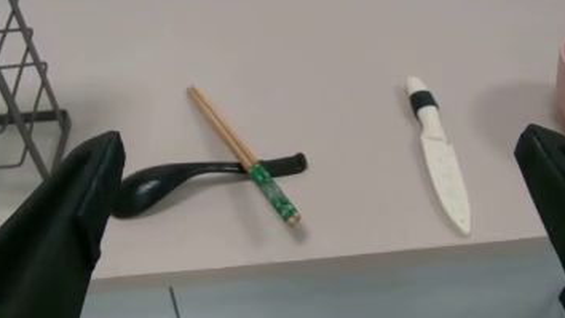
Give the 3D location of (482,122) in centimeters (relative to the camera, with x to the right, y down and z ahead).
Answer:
(19.3, -3.5, 50.2)

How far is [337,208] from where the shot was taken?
417 millimetres

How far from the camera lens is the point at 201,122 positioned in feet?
1.664

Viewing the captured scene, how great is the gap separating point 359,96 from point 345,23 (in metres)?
0.170

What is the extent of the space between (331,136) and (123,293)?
0.228 metres

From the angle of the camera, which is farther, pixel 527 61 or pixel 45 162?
pixel 527 61

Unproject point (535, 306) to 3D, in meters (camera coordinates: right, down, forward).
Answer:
(0.235, 0.136, 0.477)

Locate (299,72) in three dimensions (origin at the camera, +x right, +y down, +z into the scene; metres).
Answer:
(0.019, -0.094, 0.577)

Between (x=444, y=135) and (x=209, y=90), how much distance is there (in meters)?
0.240

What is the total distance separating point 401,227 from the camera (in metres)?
0.399

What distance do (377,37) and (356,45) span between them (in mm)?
33

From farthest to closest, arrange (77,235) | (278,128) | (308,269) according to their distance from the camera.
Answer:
(278,128), (308,269), (77,235)

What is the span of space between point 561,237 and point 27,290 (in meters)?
0.102

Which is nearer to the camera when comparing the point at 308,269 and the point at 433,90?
the point at 308,269

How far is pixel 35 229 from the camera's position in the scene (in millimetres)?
96

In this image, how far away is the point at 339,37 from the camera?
63.9 centimetres

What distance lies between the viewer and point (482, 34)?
2.111ft

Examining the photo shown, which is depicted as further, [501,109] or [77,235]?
[501,109]

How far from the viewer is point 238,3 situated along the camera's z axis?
2.351 feet

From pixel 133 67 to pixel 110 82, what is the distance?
0.115ft

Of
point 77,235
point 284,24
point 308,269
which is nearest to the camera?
point 77,235

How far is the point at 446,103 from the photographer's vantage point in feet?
1.737

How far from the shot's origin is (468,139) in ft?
1.583
